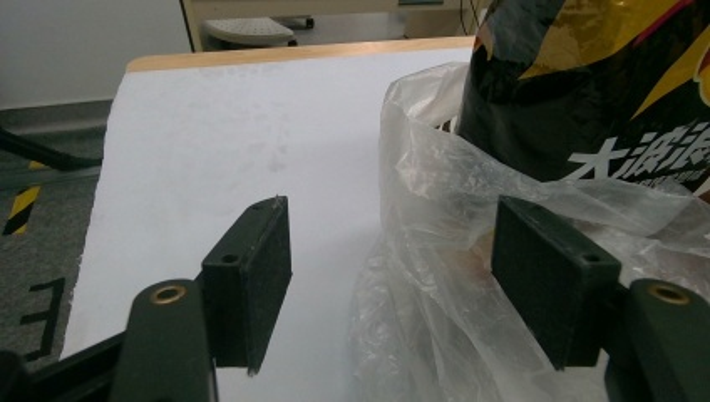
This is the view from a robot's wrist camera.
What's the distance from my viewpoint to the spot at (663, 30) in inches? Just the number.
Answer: 3.2
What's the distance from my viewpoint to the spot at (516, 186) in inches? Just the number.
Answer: 4.2
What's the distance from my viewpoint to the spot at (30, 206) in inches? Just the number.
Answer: 40.2
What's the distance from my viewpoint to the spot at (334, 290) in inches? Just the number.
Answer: 8.0
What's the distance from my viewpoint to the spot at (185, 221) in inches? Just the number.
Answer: 9.1
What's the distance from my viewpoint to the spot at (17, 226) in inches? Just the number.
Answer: 38.2
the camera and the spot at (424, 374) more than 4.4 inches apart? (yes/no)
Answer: yes
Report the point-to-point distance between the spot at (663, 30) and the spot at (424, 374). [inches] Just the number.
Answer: 5.9
